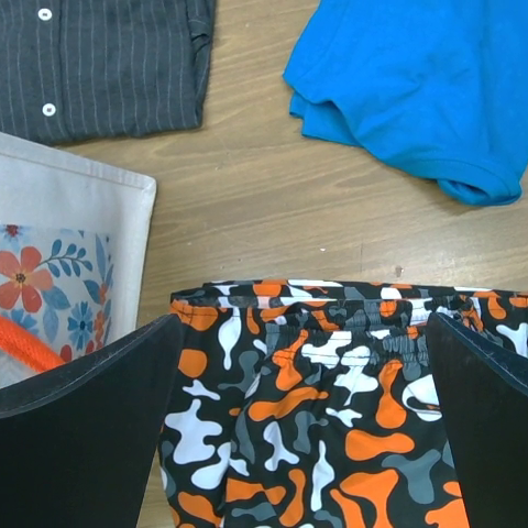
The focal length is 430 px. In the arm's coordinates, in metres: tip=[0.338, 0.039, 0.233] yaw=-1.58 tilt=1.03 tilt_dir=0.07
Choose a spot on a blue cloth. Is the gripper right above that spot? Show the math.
Blue cloth: pixel (437, 85)
Going straight down, the gripper lands at: (343, 329)
Error right in the picture ~ 0.082 m
Error up in the picture ~ 0.197 m
Picture right, in the arm's axes = (cos(yaw), sin(yaw)) = (cos(-1.58), sin(-1.58)) = (-0.009, -1.000)
Picture up, in the arm's axes = (-sin(yaw), cos(yaw)) = (1.000, -0.009)
Move = error right * picture right + error up * picture up = 0.082 * (-0.009, -1.000) + 0.197 * (1.000, -0.009) = (0.196, -0.084) m
New position = tip + move = (0.338, 0.039) + (0.196, -0.084) = (0.534, -0.045) m
Length of the move = sqrt(0.196**2 + (-0.084)**2) = 0.213 m
Lined up (within 0.02 m)? 0.213 >= 0.02, so no
